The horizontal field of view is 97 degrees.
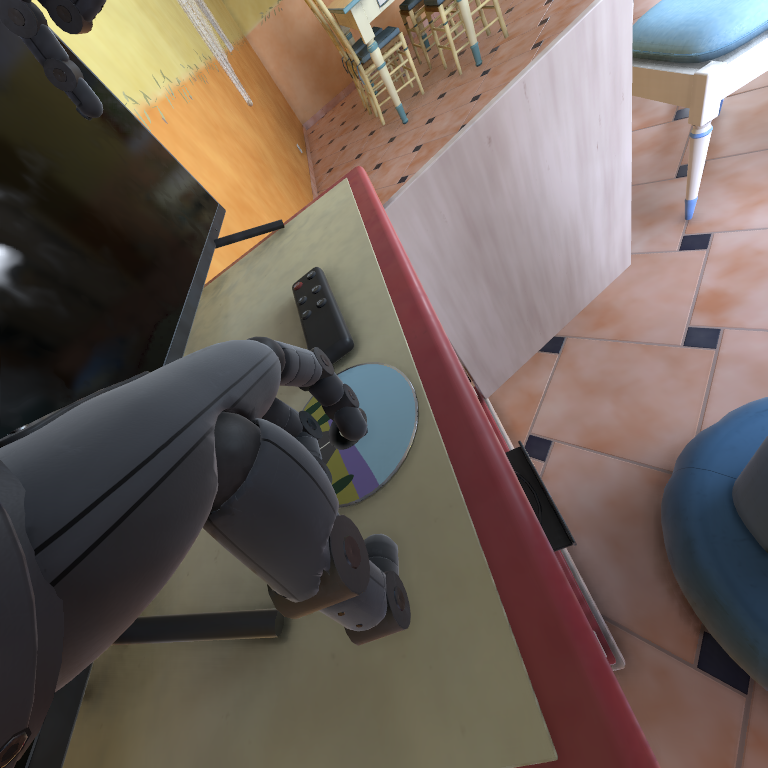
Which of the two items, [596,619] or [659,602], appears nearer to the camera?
[596,619]

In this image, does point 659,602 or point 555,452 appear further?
point 555,452

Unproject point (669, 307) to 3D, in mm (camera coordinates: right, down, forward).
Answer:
(824, -221, 983)

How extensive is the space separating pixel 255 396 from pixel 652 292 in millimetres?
1293

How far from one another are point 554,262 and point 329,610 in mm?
903

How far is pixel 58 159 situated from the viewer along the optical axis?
35.7 cm

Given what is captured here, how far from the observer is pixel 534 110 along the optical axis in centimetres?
58.4

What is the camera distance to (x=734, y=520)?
55.9cm

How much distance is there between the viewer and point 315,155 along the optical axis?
12.471ft

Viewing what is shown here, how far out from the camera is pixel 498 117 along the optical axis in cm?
56.1

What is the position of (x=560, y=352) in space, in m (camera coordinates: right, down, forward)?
(0.563, -0.101, 1.086)

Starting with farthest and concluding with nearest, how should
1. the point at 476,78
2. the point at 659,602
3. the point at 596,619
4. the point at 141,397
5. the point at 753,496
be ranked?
1. the point at 476,78
2. the point at 659,602
3. the point at 596,619
4. the point at 753,496
5. the point at 141,397

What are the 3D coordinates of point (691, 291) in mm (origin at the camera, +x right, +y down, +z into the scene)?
(880, -265, 974)

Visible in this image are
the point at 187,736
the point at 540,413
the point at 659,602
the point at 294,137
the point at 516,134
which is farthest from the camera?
the point at 294,137

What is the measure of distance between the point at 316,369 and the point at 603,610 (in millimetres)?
903

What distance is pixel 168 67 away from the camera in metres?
1.474

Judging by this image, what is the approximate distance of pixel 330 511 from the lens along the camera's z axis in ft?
0.306

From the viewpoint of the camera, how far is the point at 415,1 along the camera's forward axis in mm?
2923

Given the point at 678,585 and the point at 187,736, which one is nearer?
the point at 187,736

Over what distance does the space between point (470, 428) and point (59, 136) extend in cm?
53.3

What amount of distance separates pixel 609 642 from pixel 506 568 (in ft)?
2.301

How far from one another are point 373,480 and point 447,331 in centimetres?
59.1

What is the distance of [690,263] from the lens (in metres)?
1.017
